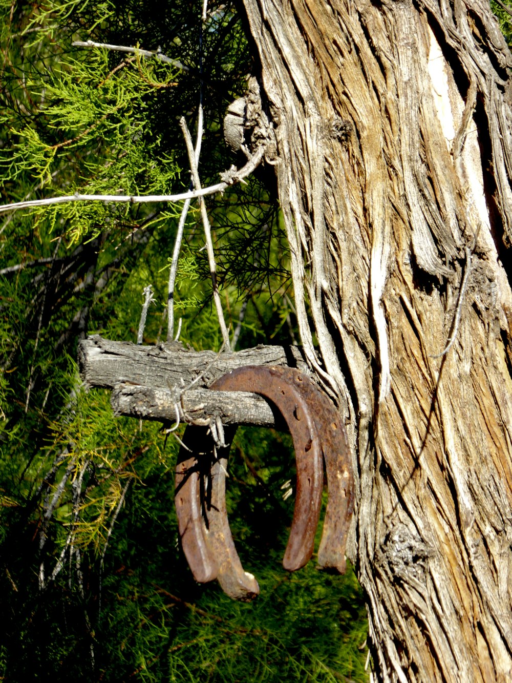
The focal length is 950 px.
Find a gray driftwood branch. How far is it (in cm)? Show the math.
Pixel: (173, 380)
Edges: (81, 370), (308, 374)
Apparent size = √((308 − 81)² + (374 − 370)²) = 227 px
True size ≈ 14.5 cm
Depth = focal length × true size / apparent size = 950 × 14.5 / 227 = 60.7 cm
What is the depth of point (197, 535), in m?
0.619
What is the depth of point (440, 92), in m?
0.604
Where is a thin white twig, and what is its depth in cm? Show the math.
Pixel: (179, 240)
Edges: (167, 340), (200, 102)
Apparent size = √((200 − 167)² + (340 − 102)²) = 240 px
True size ≈ 17.0 cm
Depth = focal length × true size / apparent size = 950 × 17.0 / 240 = 67.3 cm
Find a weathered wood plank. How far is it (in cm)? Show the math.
Pixel: (191, 406)
Edges: (110, 400), (273, 414)
Apparent size = √((273 − 110)² + (414 − 400)²) = 164 px
True size ≈ 10.0 cm
Depth = focal length × true size / apparent size = 950 × 10.0 / 164 = 57.9 cm
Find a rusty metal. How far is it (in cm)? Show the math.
Pixel: (308, 456)
Edges: (212, 579), (317, 389)
Apparent size = √((317 − 212)² + (579 − 389)²) = 217 px
True size ≈ 13.9 cm
Depth = focal length × true size / apparent size = 950 × 13.9 / 217 = 60.9 cm
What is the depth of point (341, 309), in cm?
61.0
